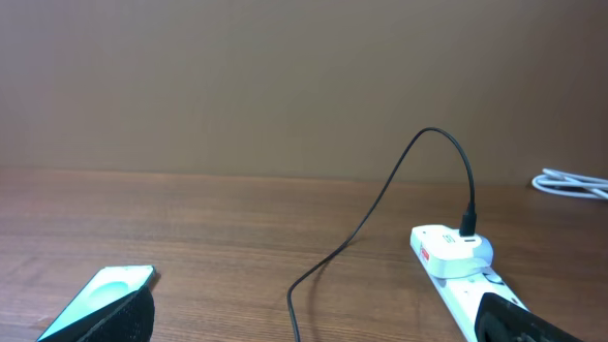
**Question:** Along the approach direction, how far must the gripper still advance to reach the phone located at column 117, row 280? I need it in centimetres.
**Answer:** roughly 21.6 cm

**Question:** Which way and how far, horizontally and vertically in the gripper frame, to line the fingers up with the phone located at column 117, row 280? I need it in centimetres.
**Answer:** 21.9 cm left; 17.6 cm down

